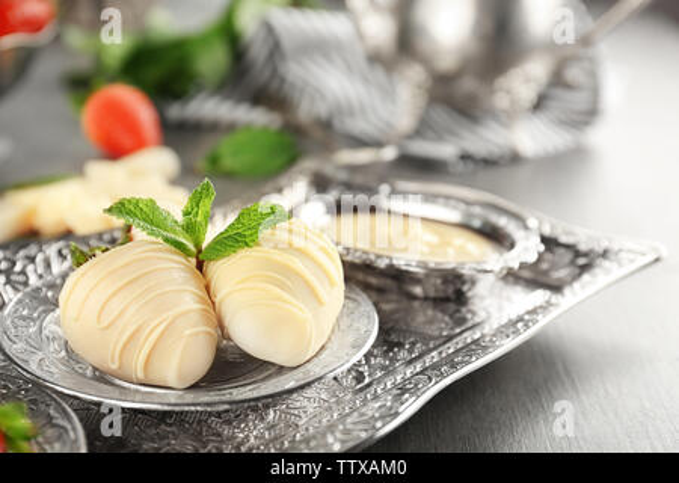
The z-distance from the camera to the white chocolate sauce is 54.0 cm.
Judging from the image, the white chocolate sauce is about 6.1 cm long.
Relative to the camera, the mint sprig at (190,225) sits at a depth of 46.6 cm.
